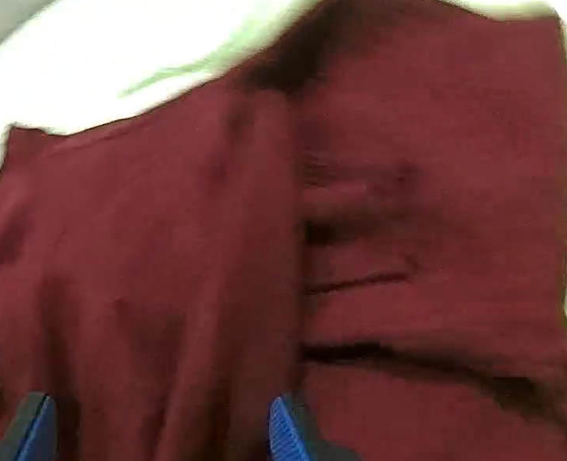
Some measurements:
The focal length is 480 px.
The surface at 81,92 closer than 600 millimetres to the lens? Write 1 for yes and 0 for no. 1
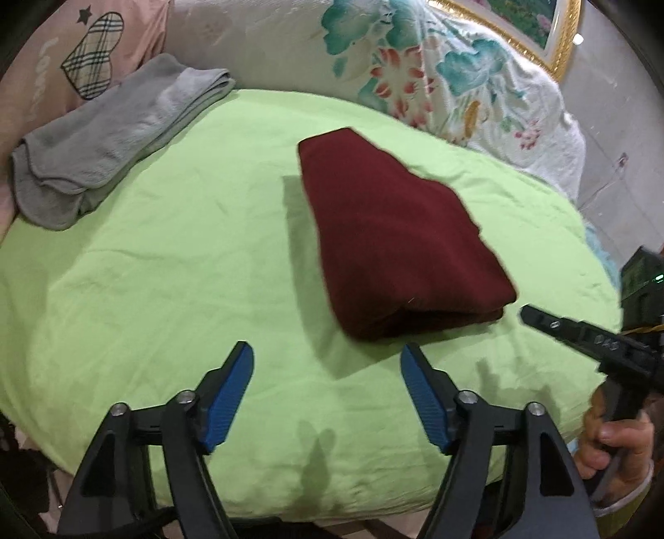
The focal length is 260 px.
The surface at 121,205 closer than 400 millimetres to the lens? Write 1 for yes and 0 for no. 1
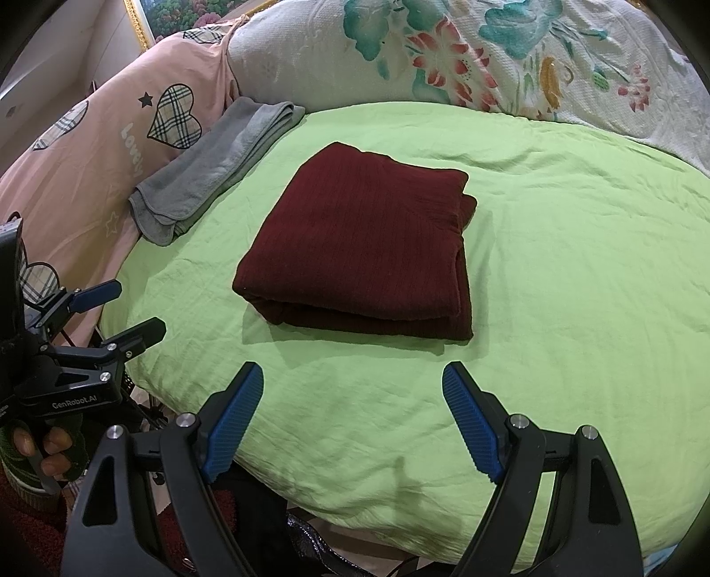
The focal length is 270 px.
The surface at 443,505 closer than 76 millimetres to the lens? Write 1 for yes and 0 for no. 0
